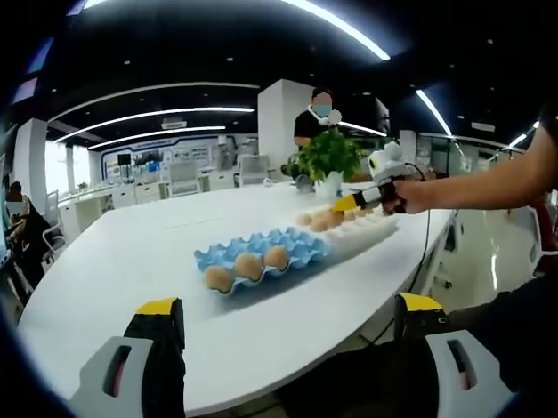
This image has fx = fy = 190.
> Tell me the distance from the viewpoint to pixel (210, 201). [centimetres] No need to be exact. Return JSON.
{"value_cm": 90}
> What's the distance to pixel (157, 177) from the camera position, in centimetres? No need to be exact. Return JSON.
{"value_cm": 245}
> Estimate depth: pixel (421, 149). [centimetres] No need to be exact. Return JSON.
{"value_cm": 582}
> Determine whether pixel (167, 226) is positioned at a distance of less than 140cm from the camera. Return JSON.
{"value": true}
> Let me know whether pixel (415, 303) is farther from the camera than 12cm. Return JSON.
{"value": false}
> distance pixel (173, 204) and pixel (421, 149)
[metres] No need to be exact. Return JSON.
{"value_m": 8.40}
